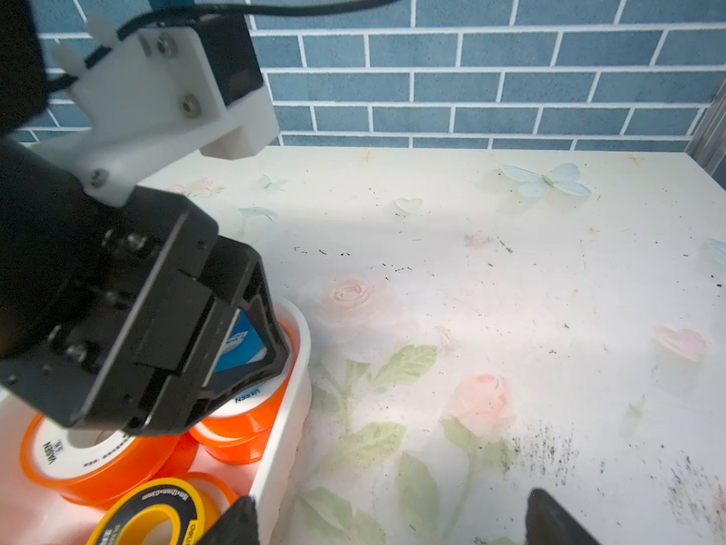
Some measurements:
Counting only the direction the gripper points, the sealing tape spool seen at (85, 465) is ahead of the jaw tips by 2.3 inches.
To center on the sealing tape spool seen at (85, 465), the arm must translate left.
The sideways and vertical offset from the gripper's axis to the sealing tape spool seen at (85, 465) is 6.1 inches left and 2.2 inches down.
